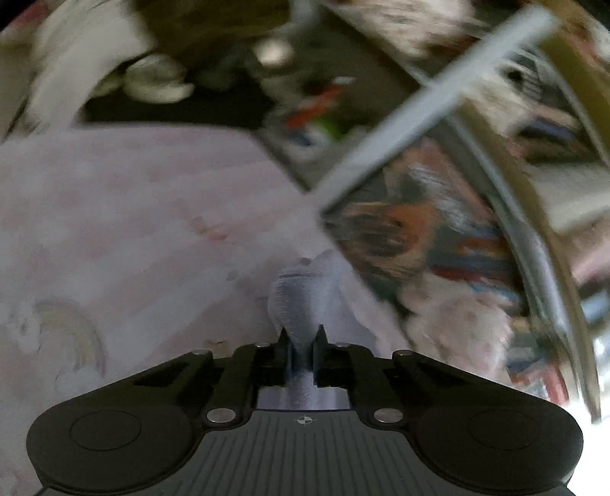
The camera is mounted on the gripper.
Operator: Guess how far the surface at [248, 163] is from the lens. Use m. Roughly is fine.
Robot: 0.51 m.
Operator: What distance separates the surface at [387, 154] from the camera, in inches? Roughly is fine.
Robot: 17 in.
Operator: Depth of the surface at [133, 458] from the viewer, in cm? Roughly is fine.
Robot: 4 cm.
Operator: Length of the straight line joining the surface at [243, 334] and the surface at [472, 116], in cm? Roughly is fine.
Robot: 46 cm.
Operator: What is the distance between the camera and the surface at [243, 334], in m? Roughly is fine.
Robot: 0.26 m.
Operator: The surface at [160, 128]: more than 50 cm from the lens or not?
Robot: No.
